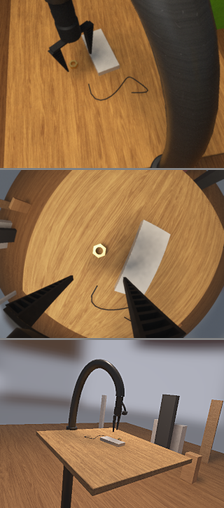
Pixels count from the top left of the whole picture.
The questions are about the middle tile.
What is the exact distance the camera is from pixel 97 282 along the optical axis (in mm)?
204

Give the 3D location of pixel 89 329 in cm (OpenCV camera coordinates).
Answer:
(-8.2, 28.1, 23.3)

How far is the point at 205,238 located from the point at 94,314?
453 mm

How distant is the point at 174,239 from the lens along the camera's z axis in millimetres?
186

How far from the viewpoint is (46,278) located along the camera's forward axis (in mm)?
207

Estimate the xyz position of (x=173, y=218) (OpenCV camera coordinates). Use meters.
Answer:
(0.161, -0.092, 0.179)

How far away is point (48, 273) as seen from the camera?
20.5cm

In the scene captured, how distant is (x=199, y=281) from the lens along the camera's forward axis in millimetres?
203

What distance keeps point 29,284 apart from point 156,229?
0.440 metres

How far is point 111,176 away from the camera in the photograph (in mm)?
167

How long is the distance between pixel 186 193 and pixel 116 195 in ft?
0.797

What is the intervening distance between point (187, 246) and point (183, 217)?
83 millimetres

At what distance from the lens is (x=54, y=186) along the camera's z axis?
3.228ft

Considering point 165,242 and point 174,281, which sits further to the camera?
point 174,281

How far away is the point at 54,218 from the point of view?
7.23 inches

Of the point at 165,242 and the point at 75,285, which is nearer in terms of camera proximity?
the point at 165,242

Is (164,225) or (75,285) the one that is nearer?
(164,225)
